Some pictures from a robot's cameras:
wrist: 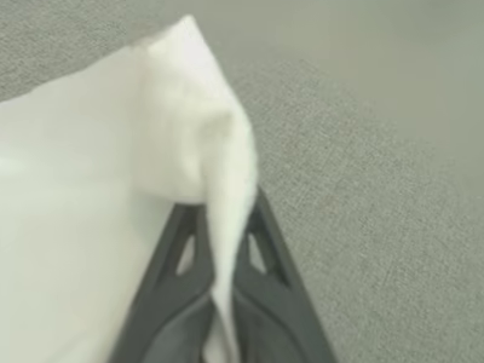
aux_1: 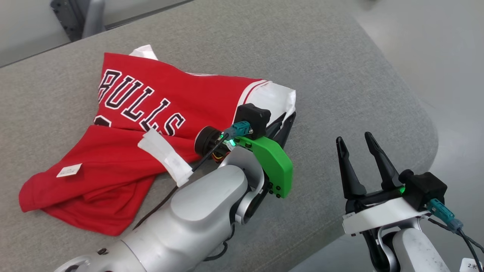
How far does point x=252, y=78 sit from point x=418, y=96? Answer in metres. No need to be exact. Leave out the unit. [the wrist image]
1.0

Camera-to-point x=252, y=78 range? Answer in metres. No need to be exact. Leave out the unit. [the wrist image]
0.4

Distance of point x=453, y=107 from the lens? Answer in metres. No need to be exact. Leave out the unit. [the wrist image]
1.3

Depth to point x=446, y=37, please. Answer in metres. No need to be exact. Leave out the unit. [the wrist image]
1.6

